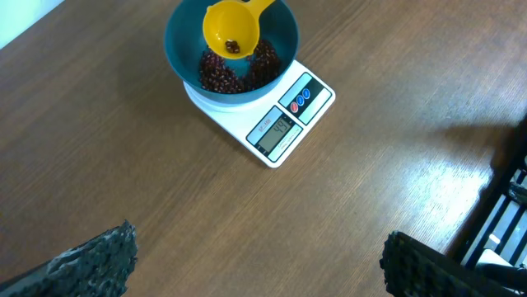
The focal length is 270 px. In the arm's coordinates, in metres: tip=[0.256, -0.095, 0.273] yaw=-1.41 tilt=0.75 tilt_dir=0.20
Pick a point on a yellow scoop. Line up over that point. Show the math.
Yellow scoop: at (231, 24)
Where the gripper would land: (268, 233)
Gap right in the picture ≈ -0.045 m
Gap up in the picture ≈ 0.237 m
Picture right, in the arm's axes = (cos(yaw), sin(yaw)) = (cos(-1.41), sin(-1.41)) = (0.160, -0.987)
Picture up, in the arm's axes = (-sin(yaw), cos(yaw)) = (0.987, 0.160)
Move = gap right × picture right + gap up × picture up = -0.045 × (0.160, -0.987) + 0.237 × (0.987, 0.160) = (0.227, 0.082) m
Goal = tip + move = (0.256, -0.095) + (0.227, 0.082) = (0.483, -0.013) m
Distance to move = √(0.227² + 0.082²) = 0.241 m
Already lined up (within 0.02 m)? 0.241 ≥ 0.02, so no
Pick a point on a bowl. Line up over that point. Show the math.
Bowl: at (185, 44)
Where the gripper would land: (268, 233)
Gap right in the picture ≈ -0.118 m
Gap up in the picture ≈ 0.249 m
Picture right, in the arm's axes = (cos(yaw), sin(yaw)) = (cos(-1.41), sin(-1.41)) = (0.160, -0.987)
Picture up, in the arm's axes = (-sin(yaw), cos(yaw)) = (0.987, 0.160)
Move = gap right × picture right + gap up × picture up = -0.118 × (0.160, -0.987) + 0.249 × (0.987, 0.160) = (0.227, 0.156) m
Goal = tip + move = (0.256, -0.095) + (0.227, 0.156) = (0.483, 0.061) m
Distance to move = √(0.227² + 0.156²) = 0.275 m
Already lined up (within 0.02 m)? 0.275 ≥ 0.02, so no
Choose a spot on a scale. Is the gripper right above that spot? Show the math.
Scale: at (269, 123)
Where the gripper would land: (268, 233)
Gap right in the picture ≈ 0.000 m
Gap up in the picture ≈ 0.153 m
Picture right, in the arm's axes = (cos(yaw), sin(yaw)) = (cos(-1.41), sin(-1.41)) = (0.160, -0.987)
Picture up, in the arm's axes = (-sin(yaw), cos(yaw)) = (0.987, 0.160)
Move = gap right × picture right + gap up × picture up = 0.000 × (0.160, -0.987) + 0.153 × (0.987, 0.160) = (0.151, 0.024) m
Goal = tip + move = (0.256, -0.095) + (0.151, 0.024) = (0.407, -0.071) m
Distance to move = √(0.151² + 0.024²) = 0.153 m
Lined up (within 0.02 m)? 0.153 ≥ 0.02, so no
